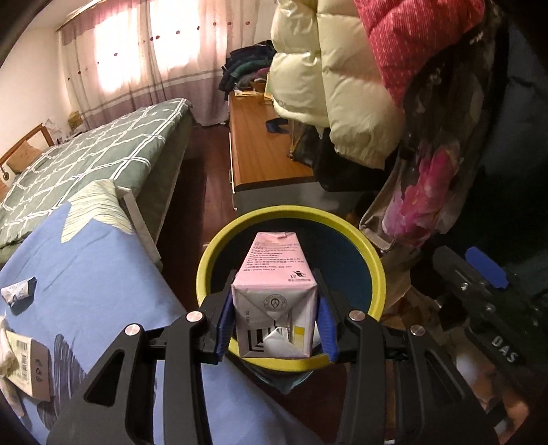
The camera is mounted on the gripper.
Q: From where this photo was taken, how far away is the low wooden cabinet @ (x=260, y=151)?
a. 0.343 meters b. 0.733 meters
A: b. 0.733 meters
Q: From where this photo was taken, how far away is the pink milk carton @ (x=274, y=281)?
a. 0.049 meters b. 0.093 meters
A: b. 0.093 meters
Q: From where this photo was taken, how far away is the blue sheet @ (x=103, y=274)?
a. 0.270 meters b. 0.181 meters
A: b. 0.181 meters
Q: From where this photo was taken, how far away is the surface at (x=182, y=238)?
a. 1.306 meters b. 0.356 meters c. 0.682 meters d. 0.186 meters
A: a. 1.306 meters
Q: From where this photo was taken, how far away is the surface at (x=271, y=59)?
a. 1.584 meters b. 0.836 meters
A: a. 1.584 meters
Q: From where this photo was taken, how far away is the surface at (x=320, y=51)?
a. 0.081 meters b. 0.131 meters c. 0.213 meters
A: c. 0.213 meters
